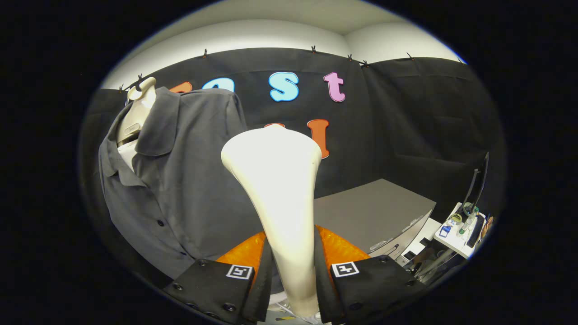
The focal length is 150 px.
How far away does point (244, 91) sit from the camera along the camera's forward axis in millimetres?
766

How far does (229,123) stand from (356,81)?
4.405 feet

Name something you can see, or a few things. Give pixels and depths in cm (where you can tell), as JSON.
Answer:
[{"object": "white desk", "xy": [460, 235]}, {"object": "dark grey polo shirt", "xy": [180, 180], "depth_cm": 19.8}, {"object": "pale mannequin bust", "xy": [137, 112]}, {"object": "cream garment steamer", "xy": [280, 189], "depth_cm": 11.0}, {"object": "dark monitor", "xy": [478, 180]}, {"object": "grey table", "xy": [375, 207], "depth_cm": 43.3}]

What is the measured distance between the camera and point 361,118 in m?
1.13

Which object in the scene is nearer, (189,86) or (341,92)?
(189,86)

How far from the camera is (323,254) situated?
84 millimetres

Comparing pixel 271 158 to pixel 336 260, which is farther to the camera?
pixel 271 158

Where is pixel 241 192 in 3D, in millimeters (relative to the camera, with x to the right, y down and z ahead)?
(-90, 47, 242)

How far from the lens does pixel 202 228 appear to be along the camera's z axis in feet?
0.73

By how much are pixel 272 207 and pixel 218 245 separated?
0.24 metres

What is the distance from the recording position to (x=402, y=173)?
103.8cm

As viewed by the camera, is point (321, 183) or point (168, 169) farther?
point (321, 183)

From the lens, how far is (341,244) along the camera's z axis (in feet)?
0.32

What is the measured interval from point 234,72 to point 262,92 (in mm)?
263

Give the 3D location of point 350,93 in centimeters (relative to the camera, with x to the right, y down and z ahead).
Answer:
(48.5, -73.2, 103.9)

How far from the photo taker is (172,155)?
184mm

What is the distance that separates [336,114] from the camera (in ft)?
3.42

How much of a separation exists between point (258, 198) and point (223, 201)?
15.8cm
